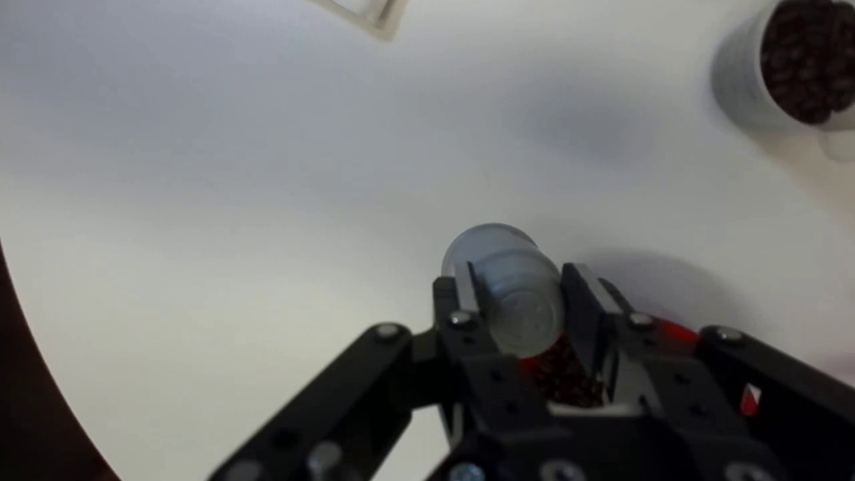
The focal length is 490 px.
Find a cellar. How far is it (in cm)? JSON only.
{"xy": [511, 274], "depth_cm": 16.1}
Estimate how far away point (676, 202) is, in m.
0.33
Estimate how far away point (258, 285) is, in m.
0.41
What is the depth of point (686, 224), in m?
0.34
